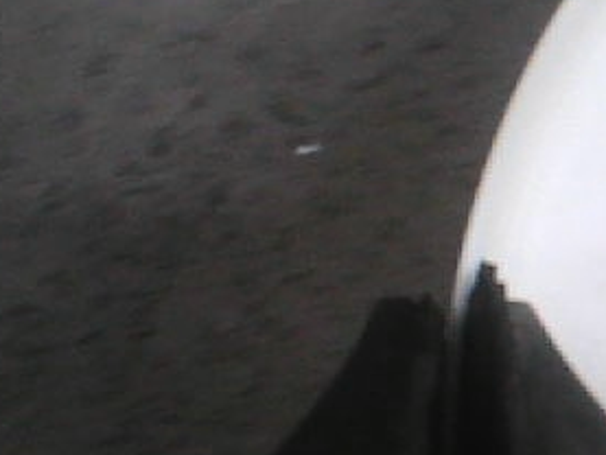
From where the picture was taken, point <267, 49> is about 8.1 inches away.
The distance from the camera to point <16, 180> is 7.5 inches.
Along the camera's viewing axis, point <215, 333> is 7.7 inches out.
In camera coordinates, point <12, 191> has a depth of 7.4 inches.
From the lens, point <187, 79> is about 7.9 inches away.
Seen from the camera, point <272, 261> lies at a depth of 7.8 inches.
